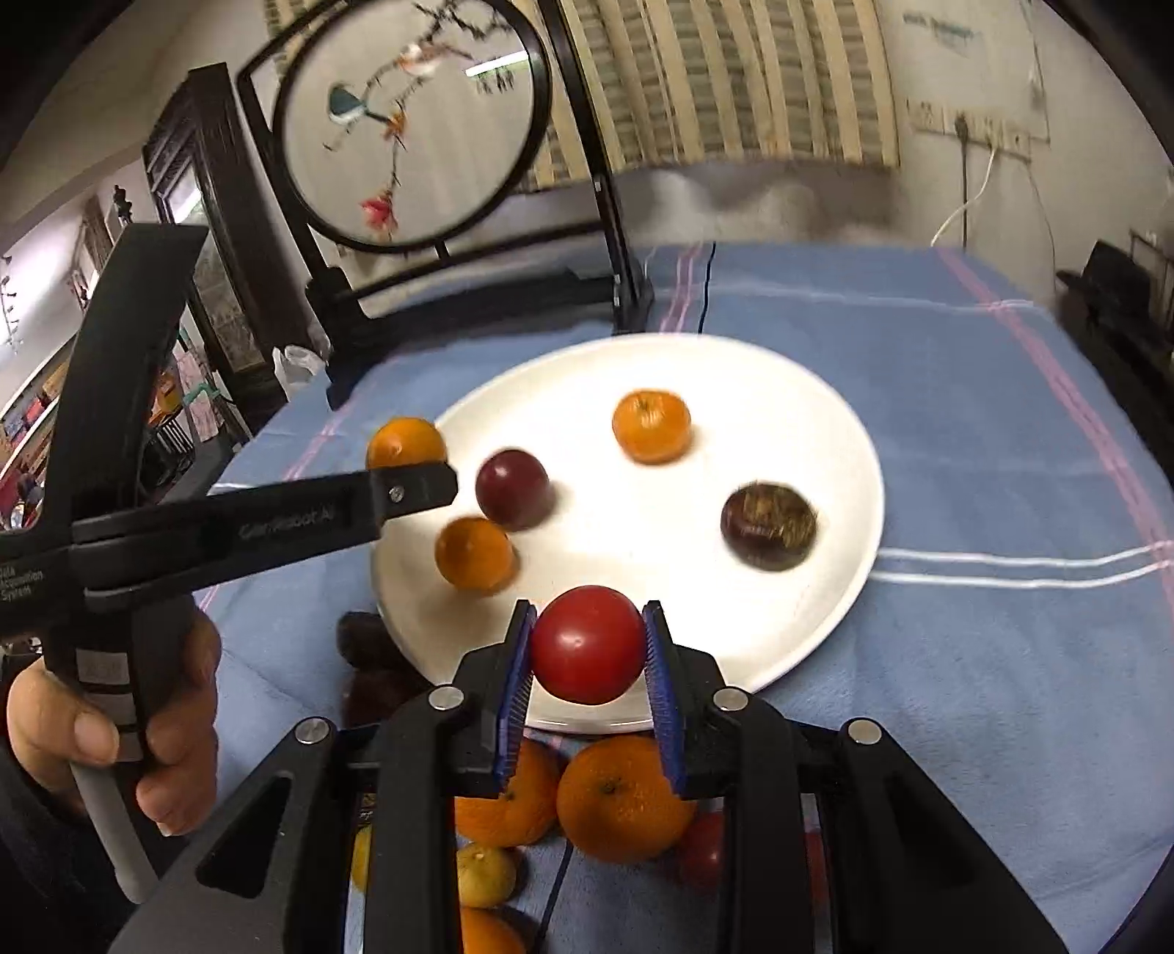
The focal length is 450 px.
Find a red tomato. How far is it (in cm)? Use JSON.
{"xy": [588, 637], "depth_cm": 10.2}
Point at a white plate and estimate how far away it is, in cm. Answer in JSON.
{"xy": [633, 528], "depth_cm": 22.1}
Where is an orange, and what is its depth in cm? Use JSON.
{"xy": [621, 813], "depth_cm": 10.7}
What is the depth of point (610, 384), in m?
0.298
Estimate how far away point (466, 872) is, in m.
0.109
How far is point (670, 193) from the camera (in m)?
0.837
